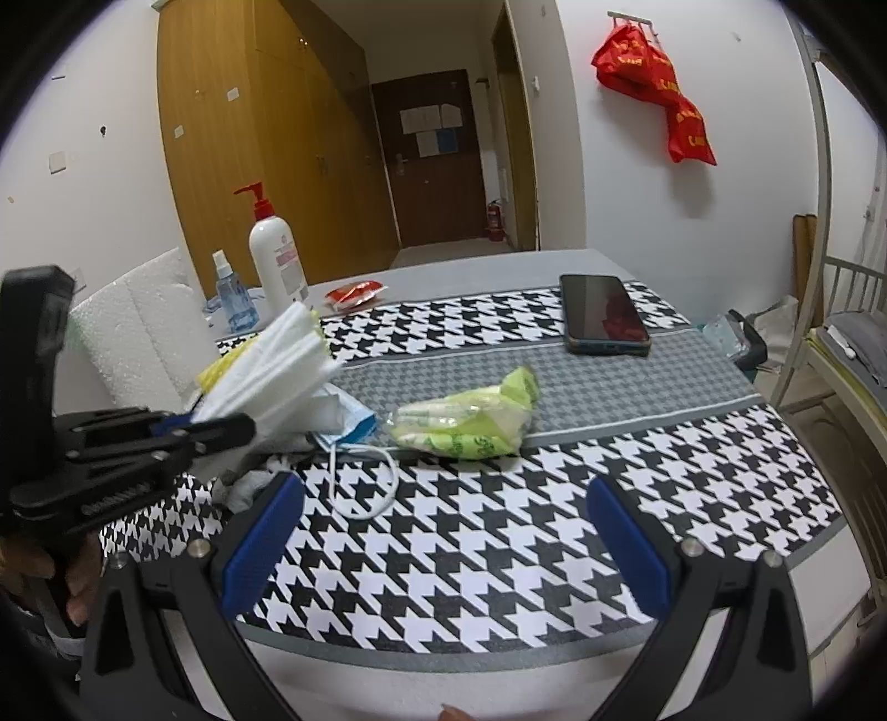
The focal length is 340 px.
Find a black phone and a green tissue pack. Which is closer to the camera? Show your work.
Black phone: pixel (601, 322), depth: about 28.3 cm
Green tissue pack: pixel (470, 418), depth: about 18.1 cm
Comparison: 18.1 < 28.3
Closer to the camera: green tissue pack
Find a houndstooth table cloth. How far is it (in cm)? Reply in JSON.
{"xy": [499, 543], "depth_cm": 15.0}
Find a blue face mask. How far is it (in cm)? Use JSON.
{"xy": [345, 418], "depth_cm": 22.2}
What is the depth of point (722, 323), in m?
1.161
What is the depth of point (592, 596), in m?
0.117
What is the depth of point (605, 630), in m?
0.102
